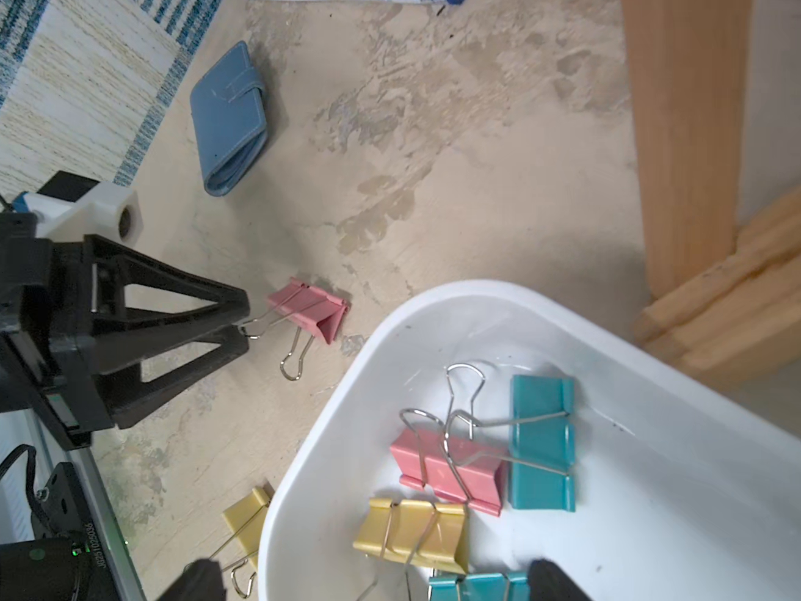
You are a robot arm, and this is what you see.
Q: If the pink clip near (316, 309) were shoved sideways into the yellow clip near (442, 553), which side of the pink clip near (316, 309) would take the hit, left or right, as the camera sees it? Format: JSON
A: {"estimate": "right"}
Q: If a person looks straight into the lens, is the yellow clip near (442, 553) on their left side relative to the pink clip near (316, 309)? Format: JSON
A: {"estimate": "yes"}
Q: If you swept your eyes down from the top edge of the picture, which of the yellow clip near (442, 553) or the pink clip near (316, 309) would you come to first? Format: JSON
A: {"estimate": "the pink clip"}
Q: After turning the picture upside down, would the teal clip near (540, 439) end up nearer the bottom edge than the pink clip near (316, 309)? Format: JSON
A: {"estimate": "no"}
